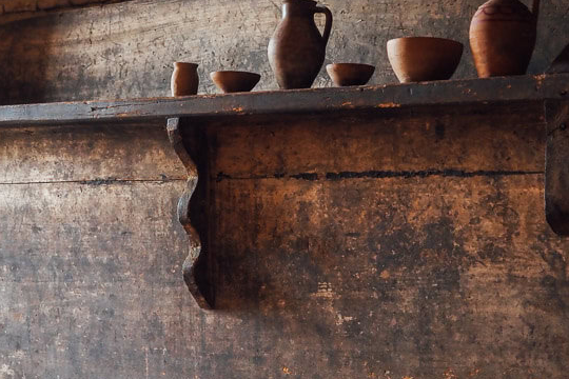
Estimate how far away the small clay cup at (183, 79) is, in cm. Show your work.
Endpoints: (184, 61), (184, 97)
Real size ≈ 14.6 cm
Size in pixels = 97 - 61 = 36 px
Focal length ≈ 1040 px
Depth = focal length · real size / size in pixels = 1040 · 14.6 / 36 = 421.8 cm
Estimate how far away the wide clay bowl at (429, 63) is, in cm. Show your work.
Endpoints: (387, 56), (462, 52)
Real size ≈ 24.2 cm
Size in pixels = √((462 - 387)² + (56 - 52)²) = 75 px
Depth = focal length · real size / size in pixels = 1040 · 24.2 / 75 = 335.6 cm
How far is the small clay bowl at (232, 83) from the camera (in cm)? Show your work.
Endpoints: (211, 79), (260, 79)
Real size ≈ 18.4 cm
Size in pixels = 260 - 211 = 49 px
Depth = focal length · real size / size in pixels = 1040 · 18.4 / 49 = 390.5 cm
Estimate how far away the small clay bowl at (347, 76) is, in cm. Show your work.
Endpoints: (326, 71), (374, 71)
Real size ≈ 16.7 cm
Size in pixels = 374 - 326 = 48 px
Depth = focal length · real size / size in pixels = 1040 · 16.7 / 48 = 361.8 cm
